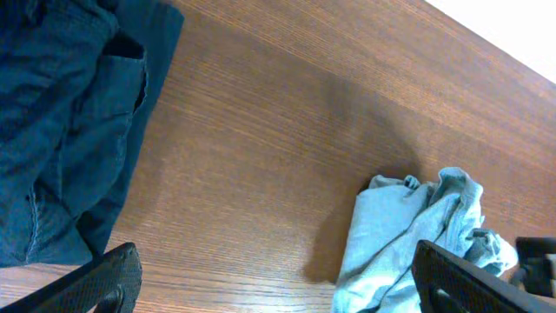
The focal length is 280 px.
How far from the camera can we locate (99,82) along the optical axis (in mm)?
182

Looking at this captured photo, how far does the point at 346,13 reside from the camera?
1.096ft

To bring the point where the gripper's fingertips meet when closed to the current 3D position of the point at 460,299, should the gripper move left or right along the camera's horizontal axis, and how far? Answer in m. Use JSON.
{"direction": "right", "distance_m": 0.048}

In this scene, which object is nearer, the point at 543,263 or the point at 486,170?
the point at 543,263

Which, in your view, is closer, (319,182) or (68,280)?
(68,280)

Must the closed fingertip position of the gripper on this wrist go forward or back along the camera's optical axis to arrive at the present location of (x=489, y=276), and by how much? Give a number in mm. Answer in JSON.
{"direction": "back", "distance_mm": 28}

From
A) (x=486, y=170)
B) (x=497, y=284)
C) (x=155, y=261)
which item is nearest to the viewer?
(x=497, y=284)

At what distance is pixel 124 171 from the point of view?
24.5cm

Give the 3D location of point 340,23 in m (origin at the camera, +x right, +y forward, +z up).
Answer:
(0.073, 0.331, 0.157)

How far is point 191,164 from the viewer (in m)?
0.277

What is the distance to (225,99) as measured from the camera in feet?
0.943

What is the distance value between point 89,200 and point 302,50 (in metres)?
0.250

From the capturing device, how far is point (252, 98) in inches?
11.69

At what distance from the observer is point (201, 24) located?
0.915 feet

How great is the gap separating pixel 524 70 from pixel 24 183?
0.622m

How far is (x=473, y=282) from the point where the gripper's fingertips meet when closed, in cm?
5.5

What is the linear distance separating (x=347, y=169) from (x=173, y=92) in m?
0.210

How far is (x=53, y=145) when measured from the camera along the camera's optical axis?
16.0cm

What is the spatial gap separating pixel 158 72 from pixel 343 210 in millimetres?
247

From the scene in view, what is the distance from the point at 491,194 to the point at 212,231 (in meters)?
0.412

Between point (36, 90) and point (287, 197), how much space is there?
8.97 inches

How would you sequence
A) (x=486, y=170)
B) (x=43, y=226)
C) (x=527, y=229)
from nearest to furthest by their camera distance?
(x=43, y=226) → (x=486, y=170) → (x=527, y=229)

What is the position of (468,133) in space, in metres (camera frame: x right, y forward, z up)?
(0.274, 0.404, 0.034)

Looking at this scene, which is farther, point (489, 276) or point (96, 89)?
point (96, 89)

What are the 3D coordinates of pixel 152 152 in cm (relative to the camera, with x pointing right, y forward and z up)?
(-11.9, 26.5, 0.4)

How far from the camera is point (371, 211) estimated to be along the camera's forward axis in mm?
309

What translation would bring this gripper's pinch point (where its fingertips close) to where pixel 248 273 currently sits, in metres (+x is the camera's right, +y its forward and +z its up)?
(-0.031, 0.202, -0.089)
